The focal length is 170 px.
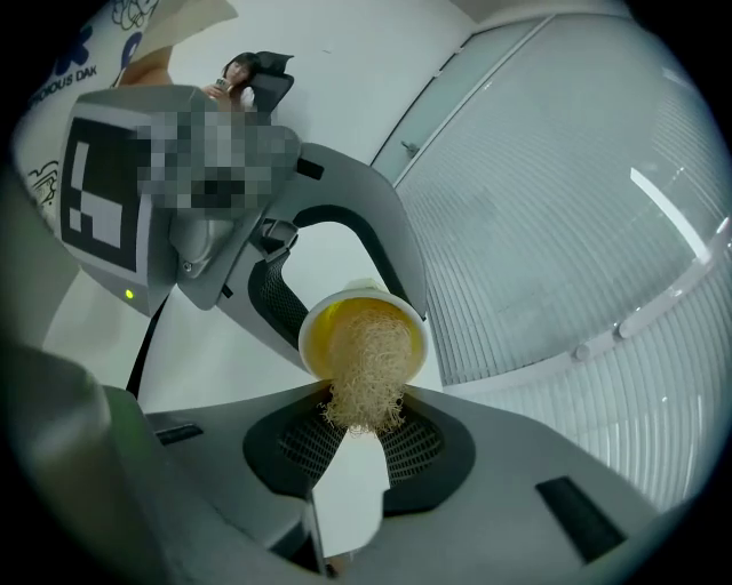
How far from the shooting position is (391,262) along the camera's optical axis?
0.334ft

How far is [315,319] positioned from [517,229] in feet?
1.722

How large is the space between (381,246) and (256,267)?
0.078 m

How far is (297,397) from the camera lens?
0.195 feet

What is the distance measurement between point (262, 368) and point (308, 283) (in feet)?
0.590

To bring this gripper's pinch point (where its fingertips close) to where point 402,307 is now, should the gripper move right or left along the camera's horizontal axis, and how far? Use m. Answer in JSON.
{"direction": "right", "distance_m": 0.025}

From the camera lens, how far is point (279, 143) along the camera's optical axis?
0.205 feet

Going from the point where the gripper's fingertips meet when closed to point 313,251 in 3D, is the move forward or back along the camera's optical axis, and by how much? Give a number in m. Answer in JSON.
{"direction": "forward", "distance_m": 0.282}

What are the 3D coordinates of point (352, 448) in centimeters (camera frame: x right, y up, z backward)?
(-2.1, -25.7, -22.4)

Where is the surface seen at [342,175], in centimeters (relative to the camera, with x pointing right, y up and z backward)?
(-1.2, 6.1, -8.0)

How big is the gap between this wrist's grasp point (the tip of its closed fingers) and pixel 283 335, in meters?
0.055

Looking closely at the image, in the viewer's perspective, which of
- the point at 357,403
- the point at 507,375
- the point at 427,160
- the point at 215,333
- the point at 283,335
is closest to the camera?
the point at 357,403

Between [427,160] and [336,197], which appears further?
[427,160]

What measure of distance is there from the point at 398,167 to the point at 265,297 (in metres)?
1.209

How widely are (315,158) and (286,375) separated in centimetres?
27.5

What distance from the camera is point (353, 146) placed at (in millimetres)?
1357

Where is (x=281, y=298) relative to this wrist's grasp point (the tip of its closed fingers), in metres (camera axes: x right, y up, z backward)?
(-0.055, 0.047, -0.014)

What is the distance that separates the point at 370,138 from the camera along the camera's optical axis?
1307mm

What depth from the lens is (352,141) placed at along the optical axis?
131.1 centimetres

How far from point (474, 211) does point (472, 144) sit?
0.327m

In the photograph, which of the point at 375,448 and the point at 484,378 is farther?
the point at 484,378

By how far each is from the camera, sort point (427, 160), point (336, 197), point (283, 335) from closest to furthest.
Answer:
1. point (336, 197)
2. point (283, 335)
3. point (427, 160)

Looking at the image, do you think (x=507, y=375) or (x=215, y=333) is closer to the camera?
(x=215, y=333)

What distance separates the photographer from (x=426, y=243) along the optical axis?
650mm

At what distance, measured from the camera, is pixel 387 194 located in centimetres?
8.7

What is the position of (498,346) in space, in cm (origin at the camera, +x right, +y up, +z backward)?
(32.1, -13.5, -34.8)

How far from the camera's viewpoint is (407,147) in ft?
2.800
